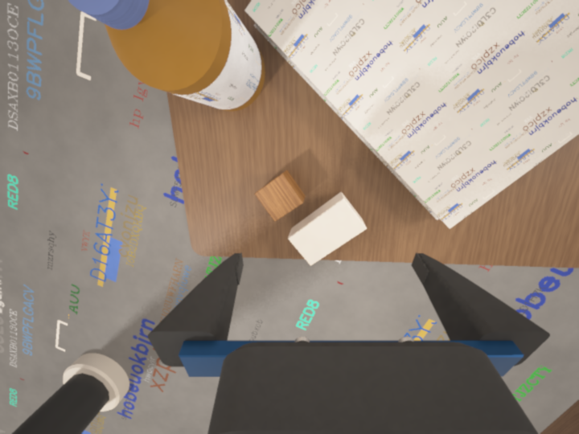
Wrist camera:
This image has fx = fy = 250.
Can you tell if the spot at [369, 166] is closer to the camera than the book located at [440, 84]? Answer yes or no. no
Estimate the camera's range to the bottle located at [184, 48]. Round it. Reply in plain English. The distance between the lens and the bottle located at [184, 48] is 5 inches.
I'd like to know the distance between the book located at [440, 84] and the block located at [281, 195]. Round it. Reply in plain English. The book located at [440, 84] and the block located at [281, 195] sit about 6 inches from each other.
For this photo, is the spot at [100, 422] or the block located at [281, 195] closer to the camera? Reply in plain English. Comparing the spot at [100, 422] and the block located at [281, 195], the smaller distance from the camera belongs to the block located at [281, 195].
What depth would a depth sensor at the camera report for the spot at [43, 96]? Round it. Reply in plain English. The spot at [43, 96] sits 10 inches from the camera.
What's the depth to the spot at [18, 225]? Round it. Reply in plain English. The depth of the spot at [18, 225] is 12 inches.
What is the Euclidean distance between the spot at [100, 422] and the bottle located at [184, 48]? Round it. Reply in plain English. The distance separating the spot at [100, 422] and the bottle located at [184, 48] is roughly 23 inches.
